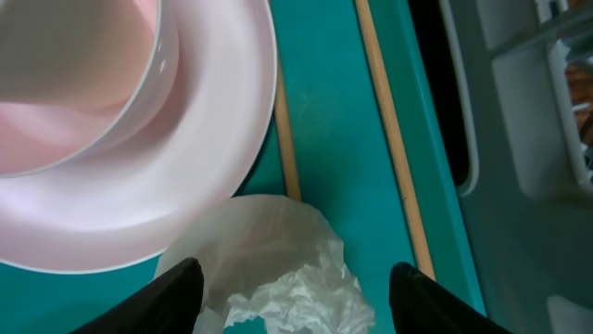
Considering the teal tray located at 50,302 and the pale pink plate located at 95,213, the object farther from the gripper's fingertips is the teal tray.
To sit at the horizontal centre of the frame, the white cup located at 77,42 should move right.
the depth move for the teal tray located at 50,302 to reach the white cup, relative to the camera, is closer
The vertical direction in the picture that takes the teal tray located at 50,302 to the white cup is up.
